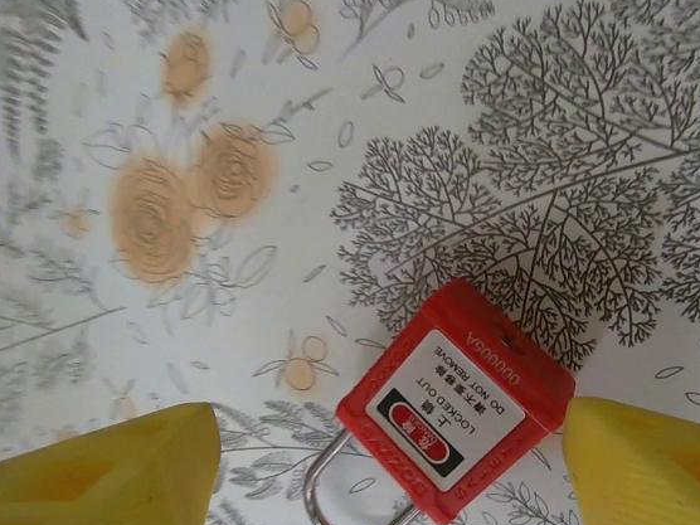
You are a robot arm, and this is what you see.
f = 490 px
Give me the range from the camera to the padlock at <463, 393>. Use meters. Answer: 0.110 m or so.
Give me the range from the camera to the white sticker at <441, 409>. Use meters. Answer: 0.113 m or so.
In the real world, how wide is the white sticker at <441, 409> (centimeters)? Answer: Roughly 2.7 cm.
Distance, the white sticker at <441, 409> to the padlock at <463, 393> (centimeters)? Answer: I'd say 0.7 cm.
